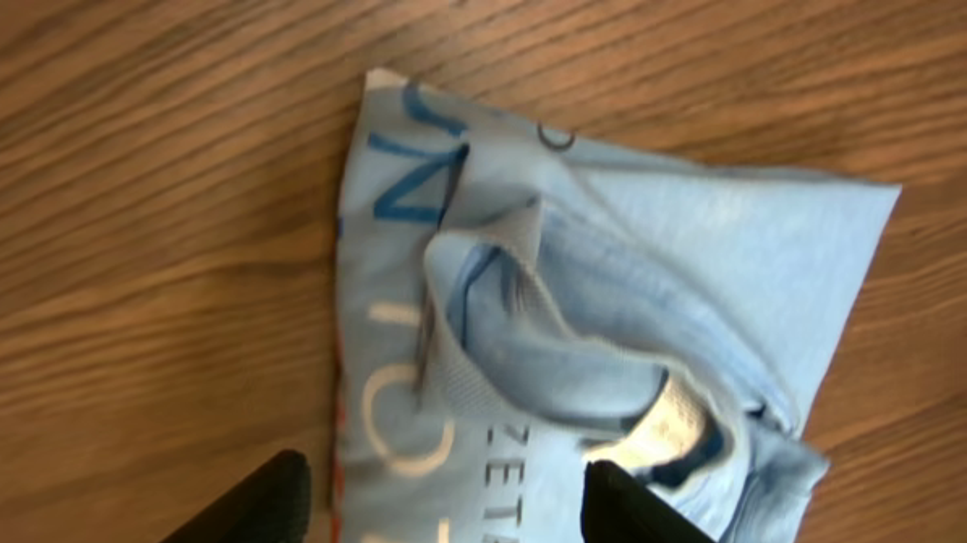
Can you tell me the distance from the gripper's fingers to the fabric at [572, 269]?
Answer:
98 millimeters
